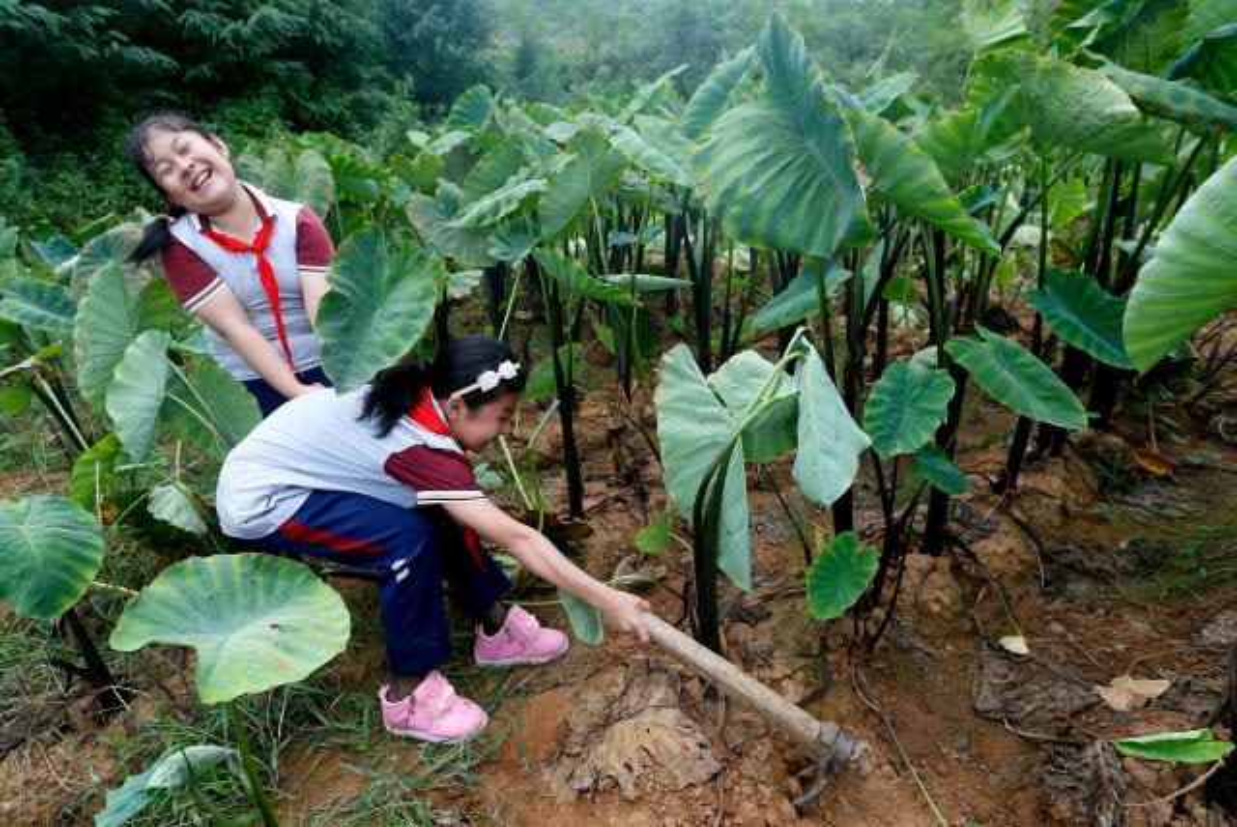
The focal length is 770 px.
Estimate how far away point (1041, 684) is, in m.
1.405
